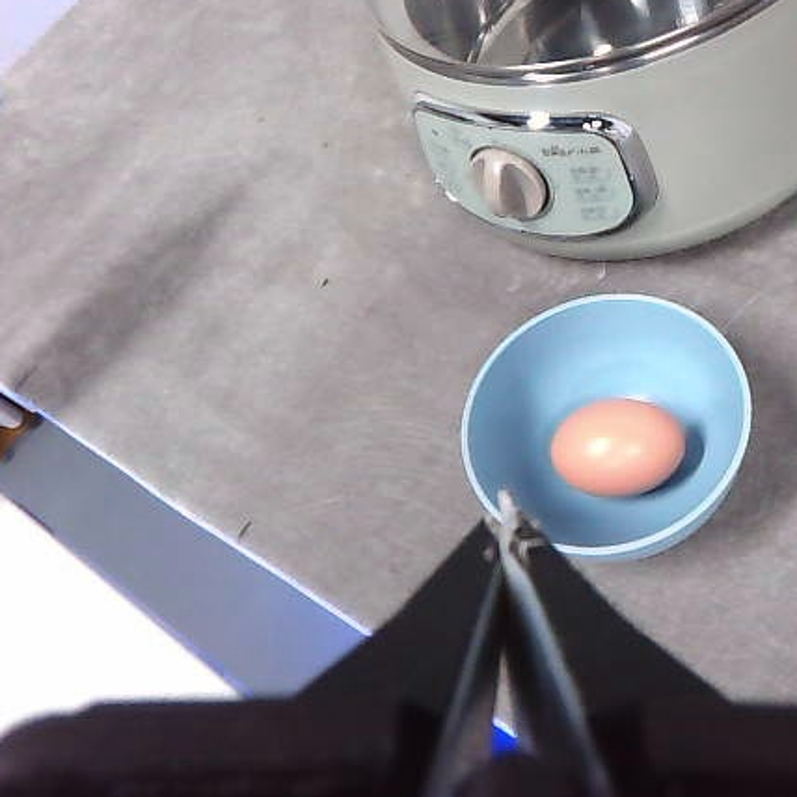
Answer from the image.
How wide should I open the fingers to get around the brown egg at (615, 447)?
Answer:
The breadth of the brown egg at (615, 447) is about 0.058 meters.
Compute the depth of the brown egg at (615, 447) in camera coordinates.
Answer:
The brown egg at (615, 447) lies at roughly 0.348 meters from the camera.
